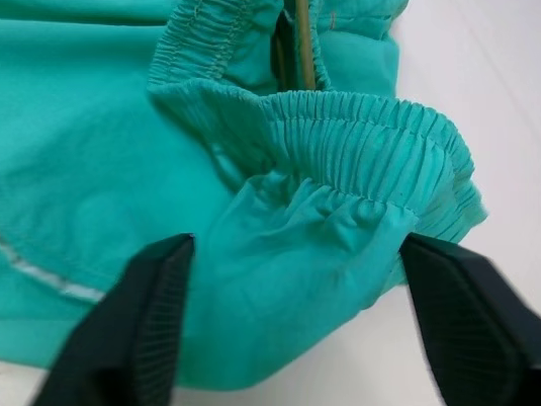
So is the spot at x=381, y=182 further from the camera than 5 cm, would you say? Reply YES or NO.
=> YES.
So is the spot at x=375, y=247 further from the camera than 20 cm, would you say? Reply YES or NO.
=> NO.
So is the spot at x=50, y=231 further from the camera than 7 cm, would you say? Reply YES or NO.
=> YES.
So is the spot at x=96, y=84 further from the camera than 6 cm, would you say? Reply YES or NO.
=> YES.
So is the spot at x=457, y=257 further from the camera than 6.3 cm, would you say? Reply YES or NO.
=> YES.
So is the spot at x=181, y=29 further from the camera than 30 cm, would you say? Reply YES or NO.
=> NO.
